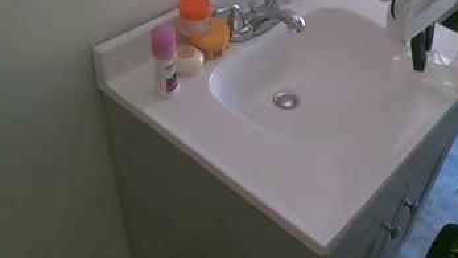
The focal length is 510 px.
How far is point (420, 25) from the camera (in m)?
0.882
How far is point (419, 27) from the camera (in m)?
0.880
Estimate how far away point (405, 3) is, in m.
0.825
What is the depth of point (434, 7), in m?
0.903
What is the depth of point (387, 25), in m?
0.855
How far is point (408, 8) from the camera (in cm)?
83.1
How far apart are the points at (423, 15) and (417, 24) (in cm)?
2.0
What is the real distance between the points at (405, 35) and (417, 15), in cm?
4.3
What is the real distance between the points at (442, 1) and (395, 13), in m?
0.138
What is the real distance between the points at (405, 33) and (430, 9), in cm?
8.2
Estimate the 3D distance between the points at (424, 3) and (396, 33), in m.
0.079
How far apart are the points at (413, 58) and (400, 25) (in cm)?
14.0
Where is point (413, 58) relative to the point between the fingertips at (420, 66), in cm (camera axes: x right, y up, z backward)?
-1.6, 1.4, 1.6
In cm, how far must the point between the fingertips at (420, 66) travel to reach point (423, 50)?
4.7
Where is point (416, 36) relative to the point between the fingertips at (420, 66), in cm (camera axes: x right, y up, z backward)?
-2.0, 5.0, 5.7
